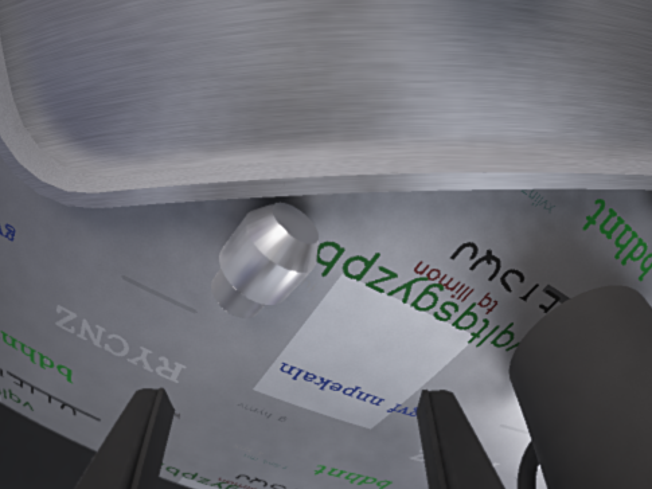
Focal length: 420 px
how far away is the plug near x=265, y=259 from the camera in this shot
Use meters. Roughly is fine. 0.11 meters.
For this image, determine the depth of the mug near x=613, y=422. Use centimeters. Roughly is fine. 10 centimeters.
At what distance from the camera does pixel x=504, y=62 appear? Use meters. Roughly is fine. The camera is 0.10 meters from pixel x=504, y=62.
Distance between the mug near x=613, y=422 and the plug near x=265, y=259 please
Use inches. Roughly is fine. I get 5 inches.
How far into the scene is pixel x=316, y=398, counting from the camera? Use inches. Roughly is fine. The camera is 7 inches from pixel x=316, y=398.
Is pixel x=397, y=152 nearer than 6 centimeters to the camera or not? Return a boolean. false
